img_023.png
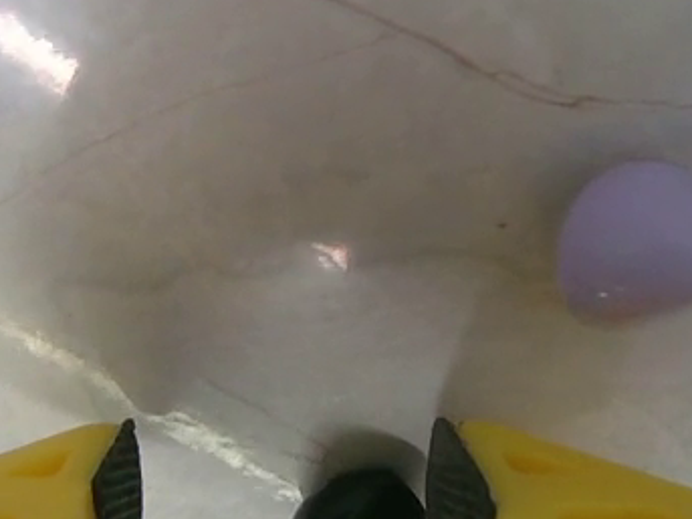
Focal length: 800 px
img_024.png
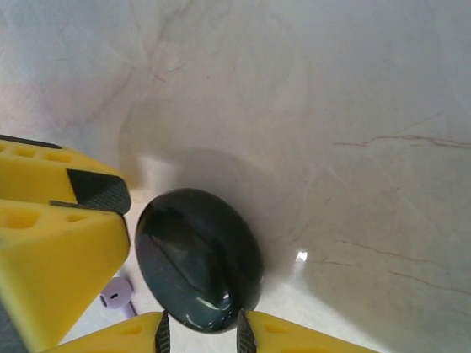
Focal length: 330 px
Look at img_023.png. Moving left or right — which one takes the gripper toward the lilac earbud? Right.
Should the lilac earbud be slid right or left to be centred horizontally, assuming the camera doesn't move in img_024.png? Right.
